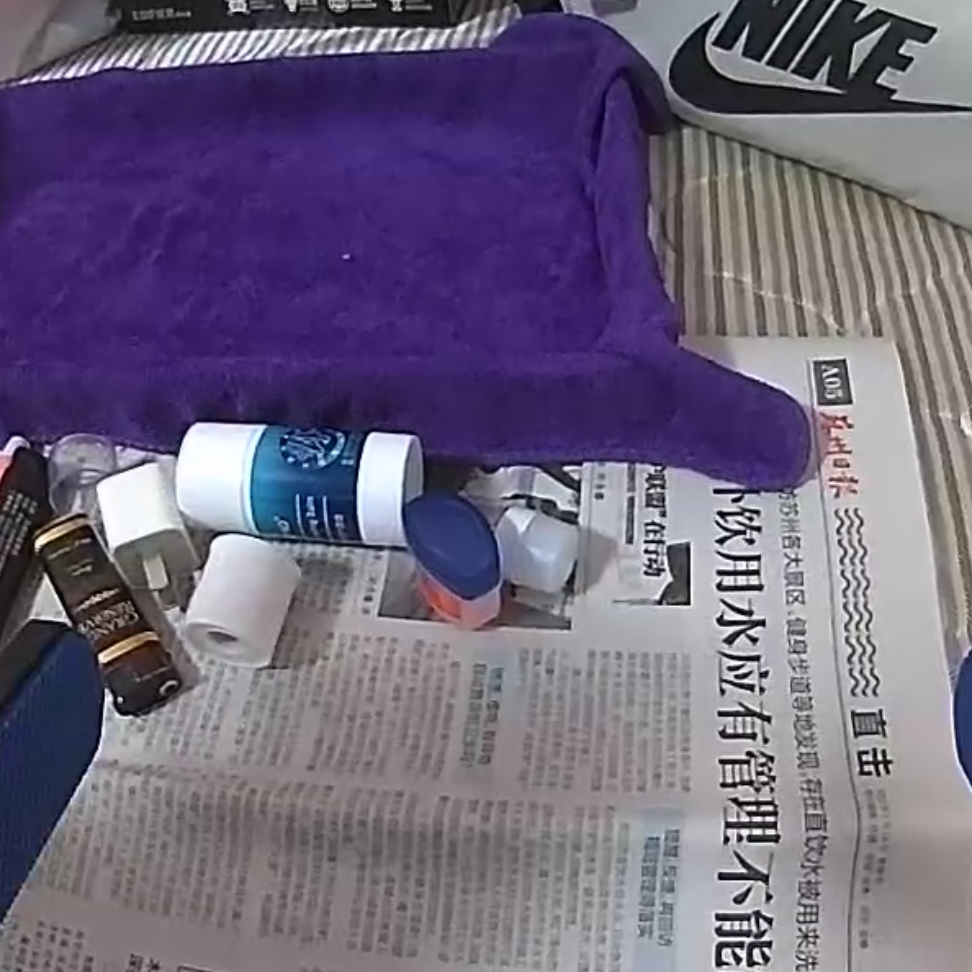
**How wide should I open the fingers to get around the bottle at 279,483? [mm]**
About 35 millimeters, judging by the image.

